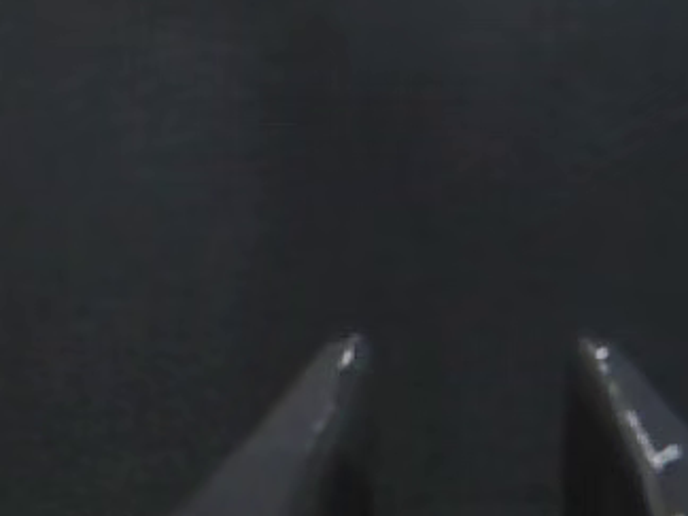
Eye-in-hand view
Relative to the camera, the surface at (325, 141) sits at a depth of 410 mm.
Relative to the camera, the surface at (355, 92) sits at a depth of 424 mm.
Relative to the camera, the surface at (574, 128) sits at a depth of 398 mm.
Relative to the camera, the surface at (147, 493) sits at a depth of 330 mm.
